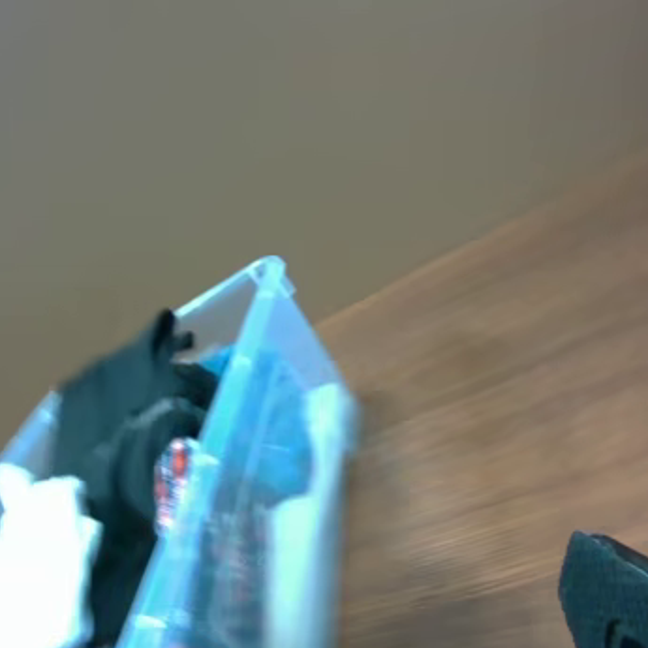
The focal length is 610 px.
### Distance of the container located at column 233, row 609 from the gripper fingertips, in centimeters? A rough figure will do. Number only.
19

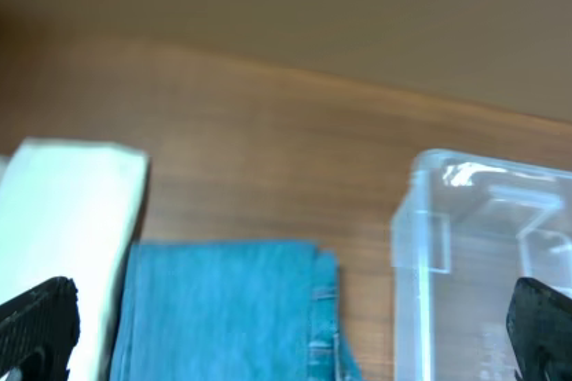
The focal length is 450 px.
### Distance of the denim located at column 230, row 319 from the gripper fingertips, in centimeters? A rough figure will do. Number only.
39

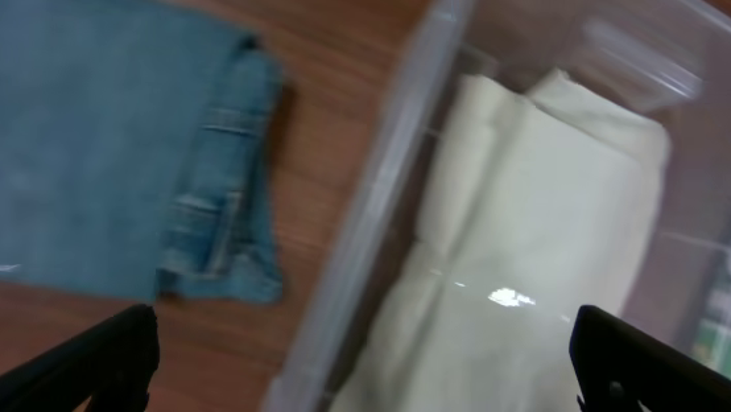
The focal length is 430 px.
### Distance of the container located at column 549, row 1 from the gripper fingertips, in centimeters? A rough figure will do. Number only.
22

